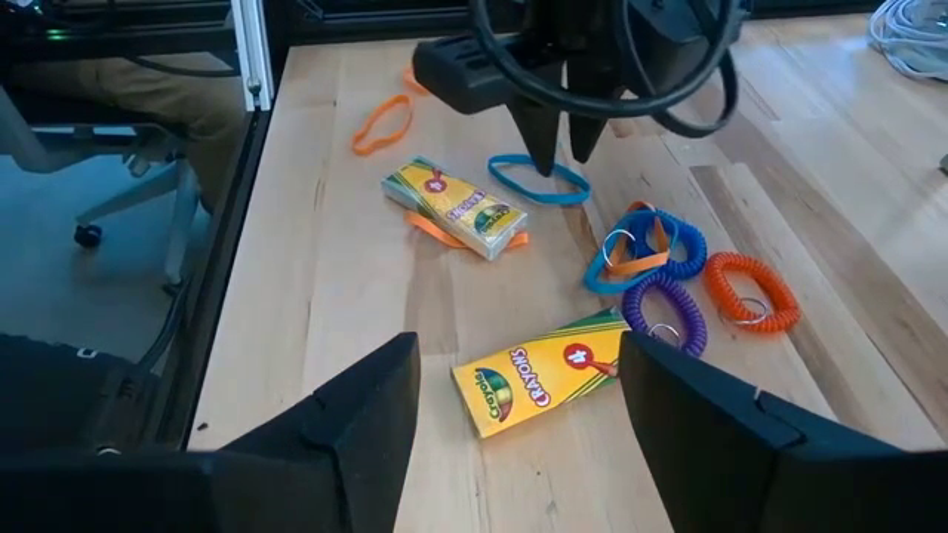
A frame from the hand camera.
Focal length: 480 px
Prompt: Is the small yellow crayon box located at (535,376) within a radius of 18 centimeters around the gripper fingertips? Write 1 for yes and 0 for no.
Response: 1

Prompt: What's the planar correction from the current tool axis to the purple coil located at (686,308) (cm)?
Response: Move 10.3 centimeters to the right and 6.2 centimeters down.

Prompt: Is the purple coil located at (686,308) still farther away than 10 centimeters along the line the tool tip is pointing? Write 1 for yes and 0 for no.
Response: 1

